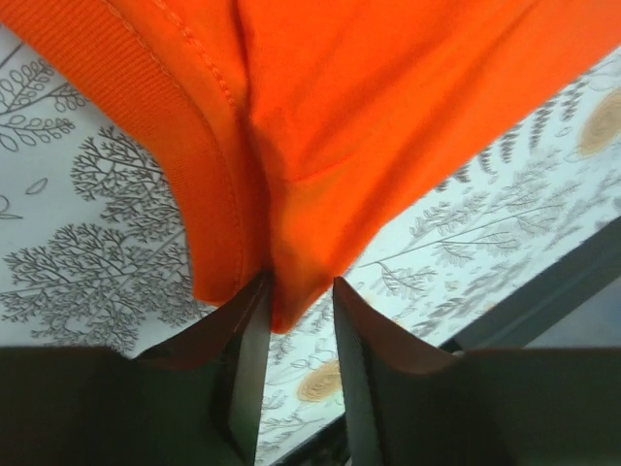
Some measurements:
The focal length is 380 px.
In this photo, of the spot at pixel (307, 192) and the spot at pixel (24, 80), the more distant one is the spot at pixel (307, 192).
